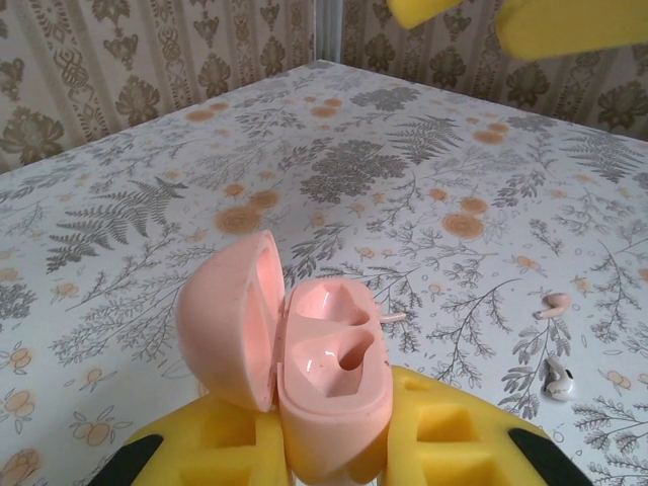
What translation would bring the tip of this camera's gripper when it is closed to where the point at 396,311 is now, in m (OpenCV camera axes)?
(0.051, 0.018, 0.210)

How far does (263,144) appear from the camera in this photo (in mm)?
510

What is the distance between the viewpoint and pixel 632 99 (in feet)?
1.881

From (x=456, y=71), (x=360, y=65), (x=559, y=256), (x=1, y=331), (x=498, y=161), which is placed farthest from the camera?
(x=360, y=65)

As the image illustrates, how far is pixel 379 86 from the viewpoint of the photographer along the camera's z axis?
2.248 ft

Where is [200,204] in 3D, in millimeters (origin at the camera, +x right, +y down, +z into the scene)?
(-130, -41, 405)

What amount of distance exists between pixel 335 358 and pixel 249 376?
22 mm

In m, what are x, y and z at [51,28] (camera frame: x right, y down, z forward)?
(-0.308, -0.240, 0.436)

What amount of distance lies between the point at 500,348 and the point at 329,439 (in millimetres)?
252

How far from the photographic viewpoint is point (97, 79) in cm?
49.5

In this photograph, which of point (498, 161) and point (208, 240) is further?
point (498, 161)

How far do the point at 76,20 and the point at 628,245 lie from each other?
2.092 feet

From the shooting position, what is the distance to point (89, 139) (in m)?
0.514

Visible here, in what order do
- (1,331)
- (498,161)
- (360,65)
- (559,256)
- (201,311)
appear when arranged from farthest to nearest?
(360,65), (498,161), (559,256), (1,331), (201,311)

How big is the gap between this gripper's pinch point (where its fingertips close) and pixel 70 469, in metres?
0.205

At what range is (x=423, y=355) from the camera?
0.273m

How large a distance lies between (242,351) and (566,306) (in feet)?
1.031

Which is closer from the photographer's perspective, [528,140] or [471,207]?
[471,207]

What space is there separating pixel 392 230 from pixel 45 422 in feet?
0.978

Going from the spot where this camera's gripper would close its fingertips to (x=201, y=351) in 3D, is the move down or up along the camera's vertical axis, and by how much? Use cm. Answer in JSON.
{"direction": "up", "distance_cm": 1.7}

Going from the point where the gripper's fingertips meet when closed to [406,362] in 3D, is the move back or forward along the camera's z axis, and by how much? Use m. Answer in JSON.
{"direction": "forward", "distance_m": 0.175}

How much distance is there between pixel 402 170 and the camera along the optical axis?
0.466 meters

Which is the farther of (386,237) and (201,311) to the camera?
(386,237)

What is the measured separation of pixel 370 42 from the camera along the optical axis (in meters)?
0.772

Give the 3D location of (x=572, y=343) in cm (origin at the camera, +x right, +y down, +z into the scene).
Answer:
(17.8, 7.3, 28.3)

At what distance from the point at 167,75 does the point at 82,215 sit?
0.932 feet

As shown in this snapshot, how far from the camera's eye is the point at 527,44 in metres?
0.105
